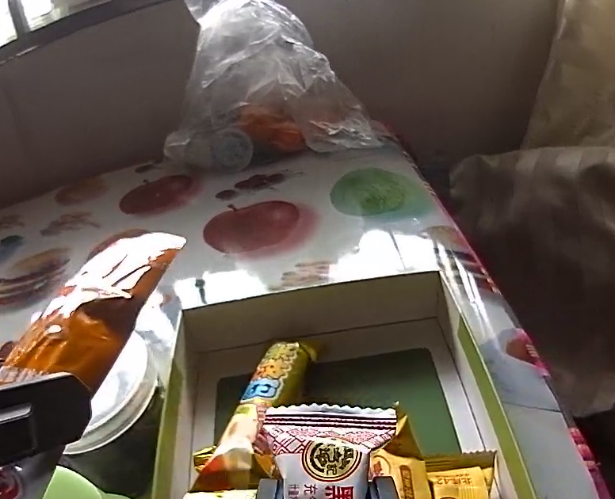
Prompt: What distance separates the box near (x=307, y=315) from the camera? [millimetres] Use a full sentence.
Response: The distance from the camera to the box near (x=307, y=315) is 274 mm.

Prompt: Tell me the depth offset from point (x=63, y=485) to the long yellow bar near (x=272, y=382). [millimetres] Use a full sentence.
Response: Relative to point (x=63, y=485), the long yellow bar near (x=272, y=382) is further back by 66 mm.

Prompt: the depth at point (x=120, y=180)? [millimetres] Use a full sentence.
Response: Seen from the camera, point (x=120, y=180) lies at a depth of 569 mm.

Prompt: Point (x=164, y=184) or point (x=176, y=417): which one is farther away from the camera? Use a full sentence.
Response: Ranking point (x=164, y=184) and point (x=176, y=417) by depth, the farther comes out as point (x=164, y=184).

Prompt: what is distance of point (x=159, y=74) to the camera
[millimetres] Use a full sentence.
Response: The distance from the camera to point (x=159, y=74) is 592 mm.

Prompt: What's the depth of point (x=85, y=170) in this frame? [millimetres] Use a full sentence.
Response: Point (x=85, y=170) has a depth from the camera of 635 mm.

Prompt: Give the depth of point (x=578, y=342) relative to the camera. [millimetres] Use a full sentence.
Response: Point (x=578, y=342) has a depth from the camera of 493 mm.

